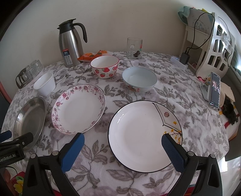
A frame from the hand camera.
est. distance the floral-clothed table seen at 135,177 to the surface at 183,84: 399 mm
the surface at 131,183 z distance from camera: 151 mm
range to the floral-clothed table seen at 135,177: 158 mm
measured depth of the surface at 130,99: 283 mm
distance from camera to the surface at 59,85: 340 mm
the surface at 125,52 vs the surface at 143,154 farther: the surface at 125,52
the surface at 161,80 distance from lens: 344 mm
